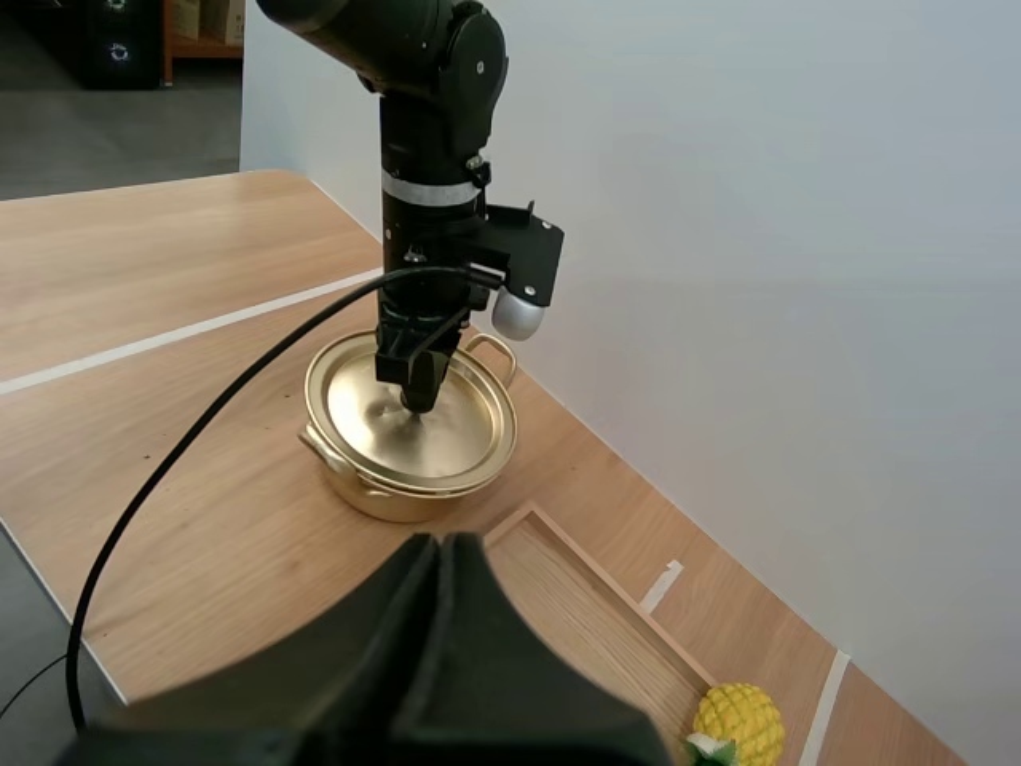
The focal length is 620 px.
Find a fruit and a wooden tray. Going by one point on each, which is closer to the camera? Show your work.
Fruit: pixel (734, 726), depth ≈ 40.4 cm
Wooden tray: pixel (583, 599), depth ≈ 49.5 cm
Compare the depths: 40.4 < 49.5
Answer: fruit
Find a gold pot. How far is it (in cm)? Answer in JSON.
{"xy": [385, 497], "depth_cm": 44.7}
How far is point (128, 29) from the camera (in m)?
1.830
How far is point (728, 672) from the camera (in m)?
0.505
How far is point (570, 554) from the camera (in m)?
0.512
